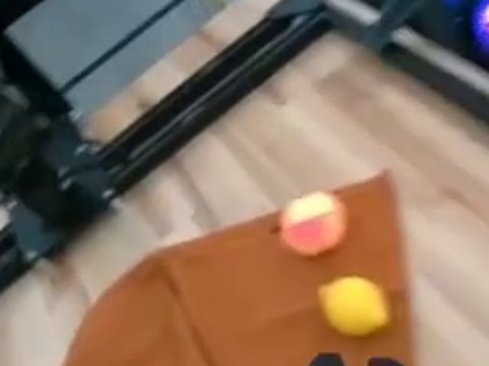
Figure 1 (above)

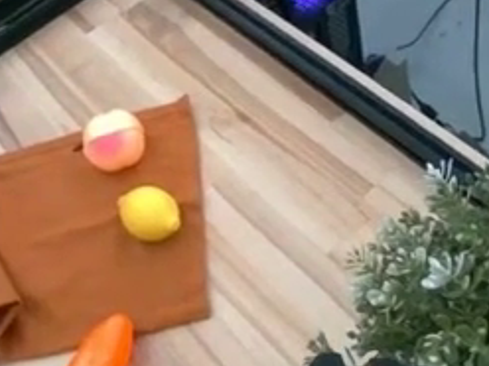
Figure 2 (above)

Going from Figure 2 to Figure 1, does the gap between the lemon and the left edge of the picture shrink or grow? grow
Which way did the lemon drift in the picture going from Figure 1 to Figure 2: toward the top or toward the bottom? toward the top
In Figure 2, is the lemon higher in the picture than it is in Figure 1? yes
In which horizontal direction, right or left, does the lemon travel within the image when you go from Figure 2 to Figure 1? right
